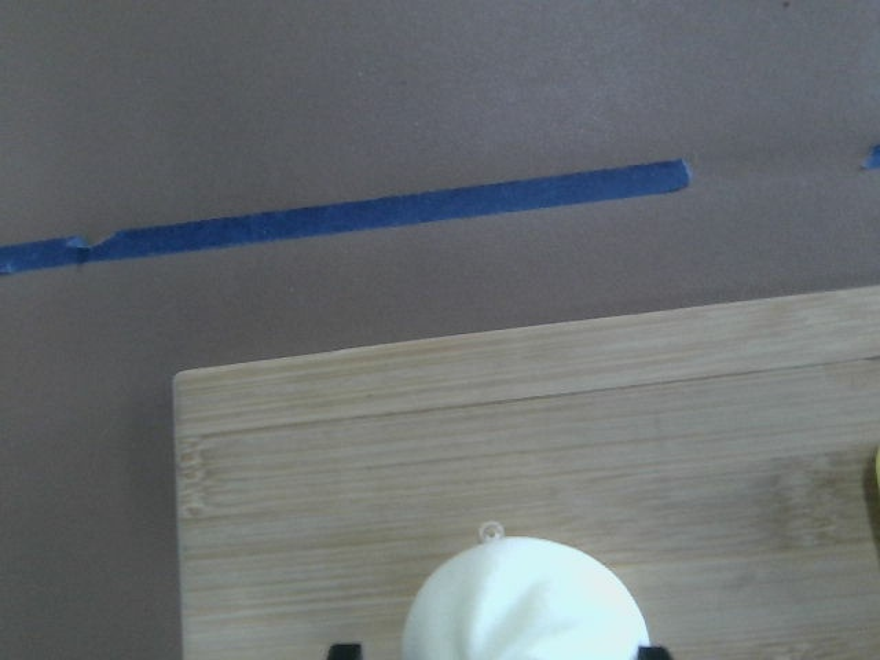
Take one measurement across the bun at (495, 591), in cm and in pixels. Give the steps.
Physical span ≈ 5.0 cm
Endpoints: (418, 591), (629, 591)
Span in pixels = 629 − 418 = 211 px
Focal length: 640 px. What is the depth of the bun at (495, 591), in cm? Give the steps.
Depth = focal length × physical span / span in pixels = 640 × 5.0 / 211 = 15.2 cm
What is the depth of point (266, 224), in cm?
20.8
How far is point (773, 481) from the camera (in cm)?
16.6
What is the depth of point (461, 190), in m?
0.20
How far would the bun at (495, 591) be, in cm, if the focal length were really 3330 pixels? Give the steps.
Depth = focal length × physical span / span in pixels = 3330 × 5.0 / 211 = 78.9 cm
